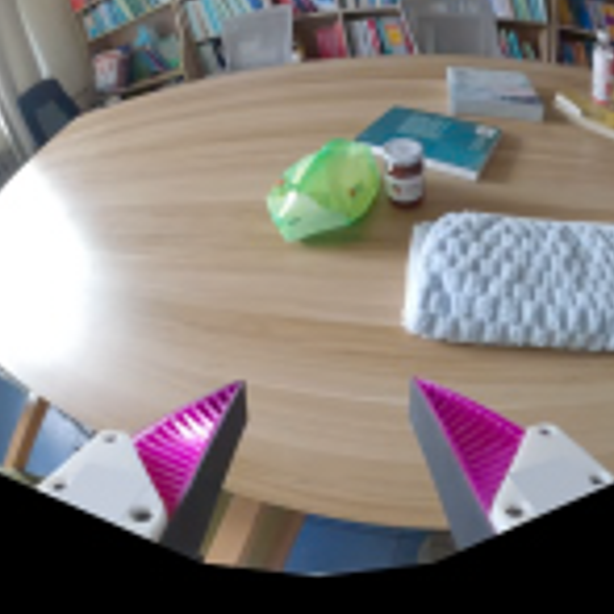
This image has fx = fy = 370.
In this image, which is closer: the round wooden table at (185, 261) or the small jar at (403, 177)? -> The small jar.
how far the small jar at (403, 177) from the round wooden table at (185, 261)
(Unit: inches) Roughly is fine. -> 14 in.
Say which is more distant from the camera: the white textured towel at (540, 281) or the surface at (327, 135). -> The surface at (327, 135).
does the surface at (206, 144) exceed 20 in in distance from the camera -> Yes.
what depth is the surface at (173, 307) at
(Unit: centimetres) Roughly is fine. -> 49 cm.
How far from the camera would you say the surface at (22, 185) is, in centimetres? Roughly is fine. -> 107 cm.
